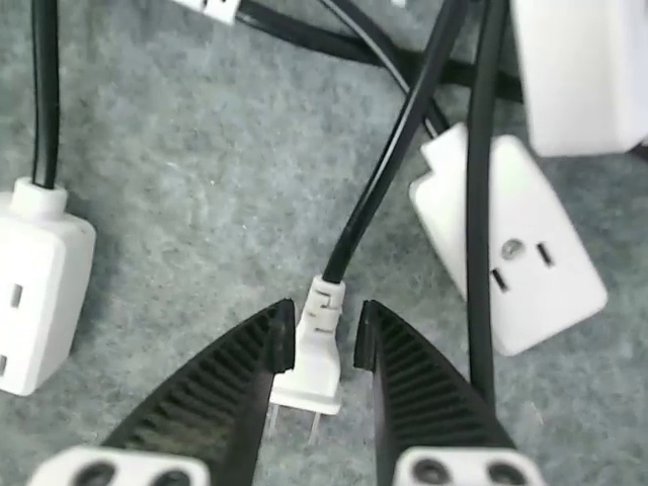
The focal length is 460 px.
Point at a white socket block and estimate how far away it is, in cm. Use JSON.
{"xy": [581, 48], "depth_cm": 9.2}
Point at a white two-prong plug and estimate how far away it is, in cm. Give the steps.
Pixel: (309, 387)
Endpoints: (302, 409), (339, 284)
Apparent size = sqrt((339 - 302)^2 + (409 - 284)^2) = 130 px
Real size ≈ 3.6 cm
Depth = focal length * real size / apparent size = 460 * 3.6 / 130 = 12.7 cm
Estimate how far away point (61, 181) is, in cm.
12.9
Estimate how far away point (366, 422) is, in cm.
15.0
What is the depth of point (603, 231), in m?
0.13
